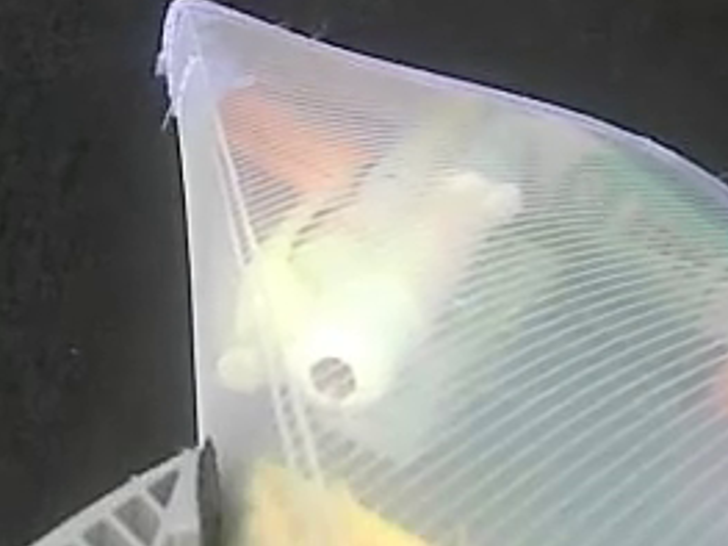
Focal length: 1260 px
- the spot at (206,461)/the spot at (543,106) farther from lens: spot at (543,106)
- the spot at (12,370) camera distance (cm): 26.7
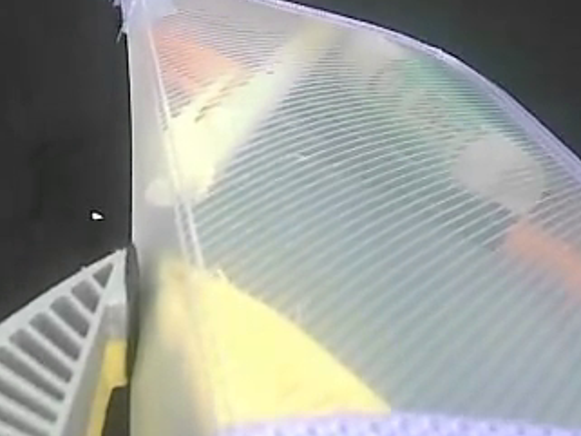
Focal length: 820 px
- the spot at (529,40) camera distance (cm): 27.6
